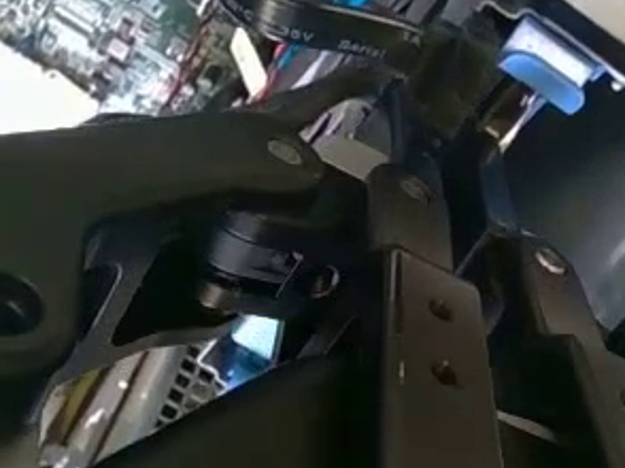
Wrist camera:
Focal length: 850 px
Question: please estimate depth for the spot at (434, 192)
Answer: Roughly 0.124 m

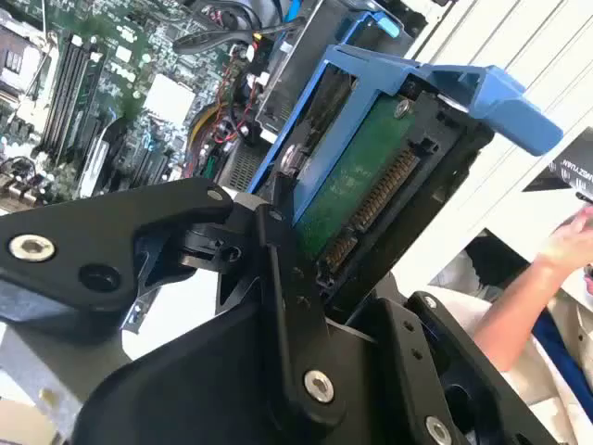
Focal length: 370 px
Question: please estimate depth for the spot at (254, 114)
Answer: Roughly 0.364 m

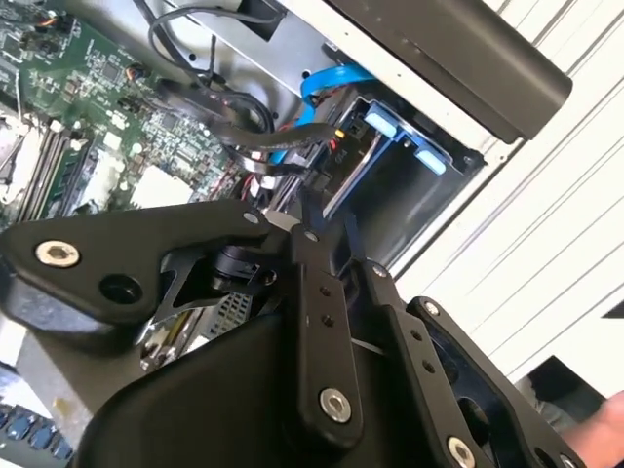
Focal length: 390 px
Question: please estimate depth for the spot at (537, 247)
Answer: Roughly 0.371 m

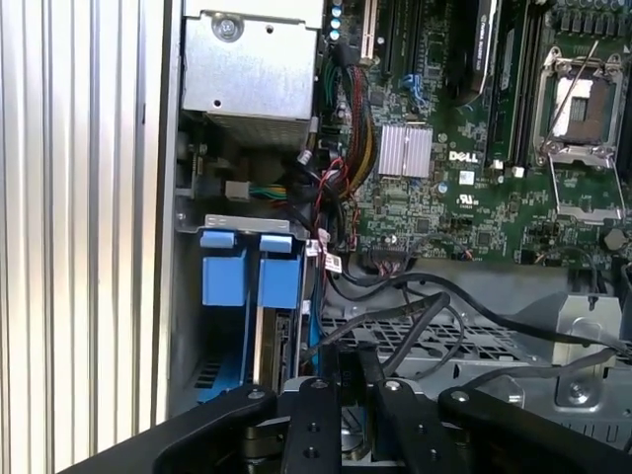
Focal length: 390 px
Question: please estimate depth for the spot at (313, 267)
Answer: Roughly 0.285 m

